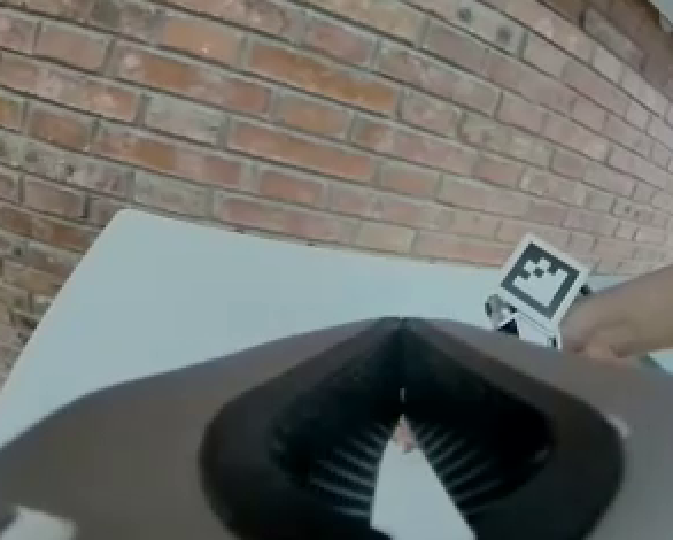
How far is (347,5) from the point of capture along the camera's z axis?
38.1 cm

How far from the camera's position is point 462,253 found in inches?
26.89

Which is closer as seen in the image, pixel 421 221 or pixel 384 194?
pixel 384 194

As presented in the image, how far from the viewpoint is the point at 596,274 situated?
84.8 centimetres

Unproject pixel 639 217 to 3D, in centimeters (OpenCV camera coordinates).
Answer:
(86.3, -9.3, 76.7)

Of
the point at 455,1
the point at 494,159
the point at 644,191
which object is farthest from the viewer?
the point at 644,191

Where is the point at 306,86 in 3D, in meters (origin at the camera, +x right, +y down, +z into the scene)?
(-0.050, -0.254, 0.443)

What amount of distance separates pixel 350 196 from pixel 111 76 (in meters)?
0.399

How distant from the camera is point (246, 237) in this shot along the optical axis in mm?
563

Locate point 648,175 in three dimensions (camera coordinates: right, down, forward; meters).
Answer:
(0.841, -0.197, 0.684)

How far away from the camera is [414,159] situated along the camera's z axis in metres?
0.540

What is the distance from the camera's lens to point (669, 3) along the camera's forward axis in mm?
332

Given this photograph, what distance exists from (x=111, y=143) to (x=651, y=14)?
108.3 centimetres

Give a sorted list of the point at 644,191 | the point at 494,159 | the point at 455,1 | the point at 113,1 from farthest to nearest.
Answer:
the point at 644,191 > the point at 494,159 > the point at 455,1 > the point at 113,1

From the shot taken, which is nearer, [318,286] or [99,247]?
[99,247]

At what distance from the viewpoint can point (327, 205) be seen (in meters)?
0.564

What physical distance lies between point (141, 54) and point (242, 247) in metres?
0.311

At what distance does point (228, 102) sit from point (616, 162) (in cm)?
84.7

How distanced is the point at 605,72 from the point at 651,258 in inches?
30.03

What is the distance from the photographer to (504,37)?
1.413ft

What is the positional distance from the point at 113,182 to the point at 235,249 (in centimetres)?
21.1

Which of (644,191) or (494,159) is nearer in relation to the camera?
(494,159)

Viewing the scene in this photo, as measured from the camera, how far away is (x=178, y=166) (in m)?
0.487
